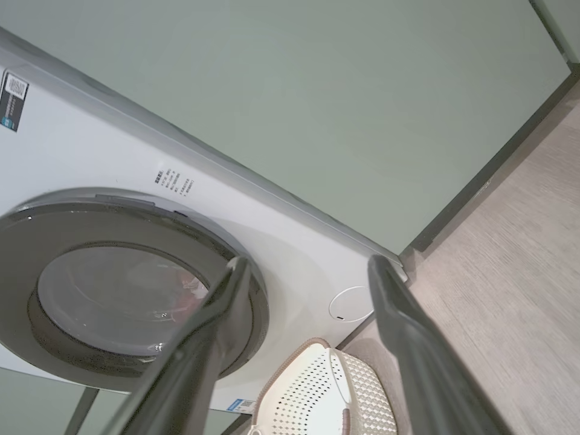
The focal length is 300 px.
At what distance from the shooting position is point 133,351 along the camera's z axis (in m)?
0.644

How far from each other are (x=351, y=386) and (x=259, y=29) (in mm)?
561

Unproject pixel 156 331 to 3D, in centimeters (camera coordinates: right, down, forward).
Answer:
(-31.6, 27.1, 69.7)

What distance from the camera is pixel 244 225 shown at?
1.647 feet

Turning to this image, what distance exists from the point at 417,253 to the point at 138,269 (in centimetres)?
62.5

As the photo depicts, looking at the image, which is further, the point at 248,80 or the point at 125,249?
the point at 125,249

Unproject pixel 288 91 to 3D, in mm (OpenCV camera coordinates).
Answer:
(-1, -174, 426)

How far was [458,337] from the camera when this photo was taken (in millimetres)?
502

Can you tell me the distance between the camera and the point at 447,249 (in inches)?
24.30

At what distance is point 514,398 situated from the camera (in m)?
0.386

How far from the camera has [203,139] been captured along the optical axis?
17.44 inches

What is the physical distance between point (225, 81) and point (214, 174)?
12.8 centimetres

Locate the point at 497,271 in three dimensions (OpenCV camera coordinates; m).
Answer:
(0.374, 0.097, 0.501)

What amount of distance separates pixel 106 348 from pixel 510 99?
90.1cm

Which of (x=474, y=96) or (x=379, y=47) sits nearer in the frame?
(x=379, y=47)

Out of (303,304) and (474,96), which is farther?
(303,304)

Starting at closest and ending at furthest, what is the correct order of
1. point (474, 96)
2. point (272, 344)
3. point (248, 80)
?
point (248, 80)
point (474, 96)
point (272, 344)

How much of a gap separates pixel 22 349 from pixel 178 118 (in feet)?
1.769

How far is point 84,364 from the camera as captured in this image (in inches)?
23.46

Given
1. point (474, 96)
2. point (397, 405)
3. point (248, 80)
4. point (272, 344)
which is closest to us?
point (248, 80)

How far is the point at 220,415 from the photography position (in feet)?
2.713

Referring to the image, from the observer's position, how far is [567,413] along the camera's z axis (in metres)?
0.328

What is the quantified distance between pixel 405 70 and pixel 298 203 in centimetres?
25.5
